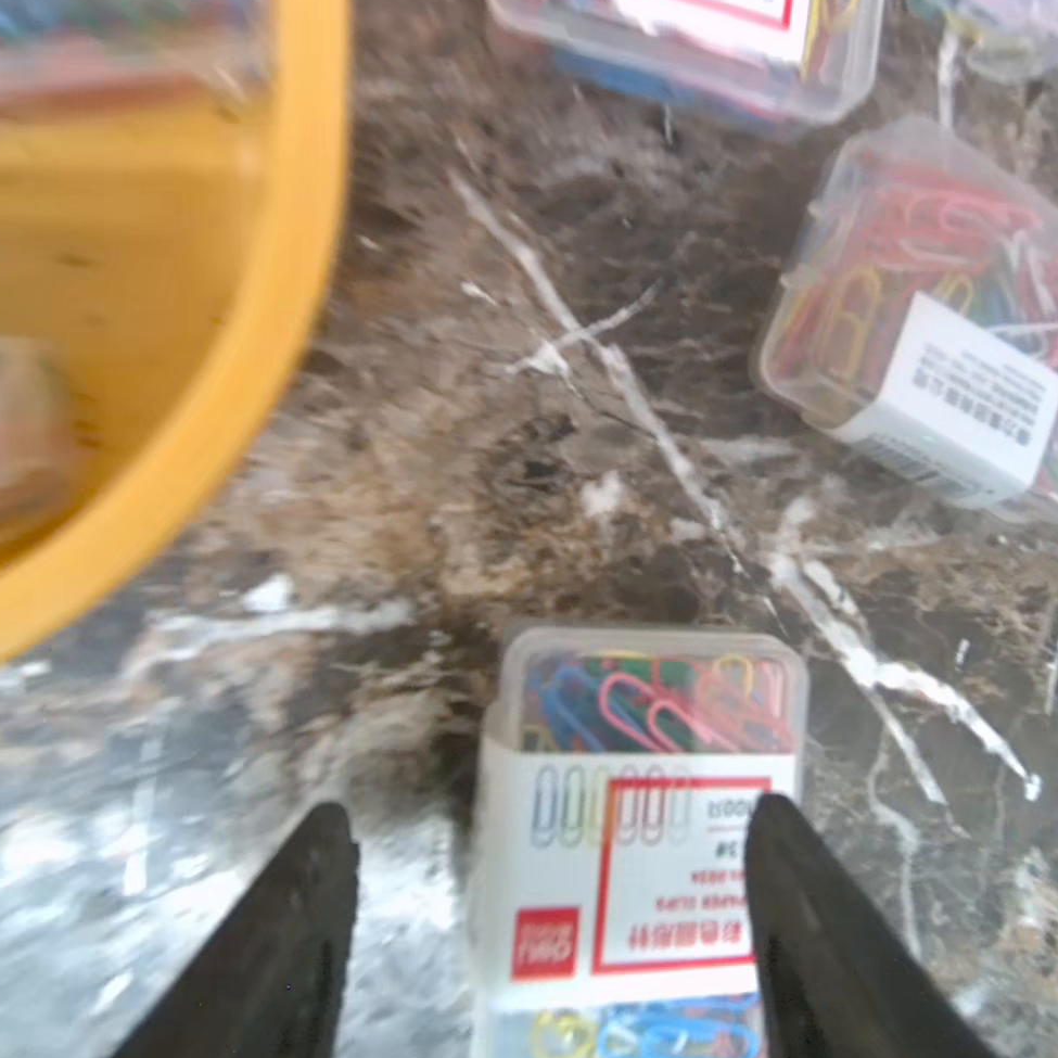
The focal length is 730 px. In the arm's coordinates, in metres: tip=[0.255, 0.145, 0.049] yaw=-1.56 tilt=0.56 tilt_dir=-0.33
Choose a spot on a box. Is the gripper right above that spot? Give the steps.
Box: pixel (639, 792)
Where the gripper would land: (533, 783)
Gap right in the picture ≈ 0.017 m
Gap up in the picture ≈ -0.003 m
Picture right, in the arm's axes = (cos(yaw), sin(yaw)) = (cos(-1.56), sin(-1.56)) = (0.011, -1.000)
Picture up, in the arm's axes = (-sin(yaw), cos(yaw)) = (1.000, 0.011)
Move = gap right · picture right + gap up · picture up = 0.017 · (0.011, -1.000) + (-0.003) · (1.000, 0.011) = (-0.003, -0.017) m
New position = tip + move = (0.255, 0.145) + (-0.003, -0.017) = (0.252, 0.128) m
Distance to move = √((-0.003)² + (-0.017)²) = 0.017 m
Lined up (within 0.02 m)? 0.017 < 0.02, so yes
